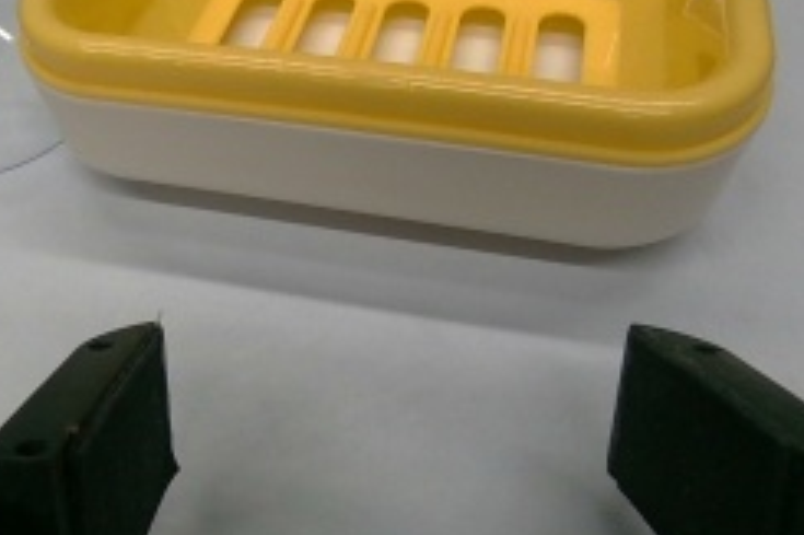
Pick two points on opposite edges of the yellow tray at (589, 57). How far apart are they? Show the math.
Actual span: about 12.1 cm
Edges: (27, 59), (772, 59)
Apparent span = 772 - 27 = 745 px
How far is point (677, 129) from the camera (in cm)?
10.3
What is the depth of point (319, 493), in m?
0.113
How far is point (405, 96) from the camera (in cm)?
10.9
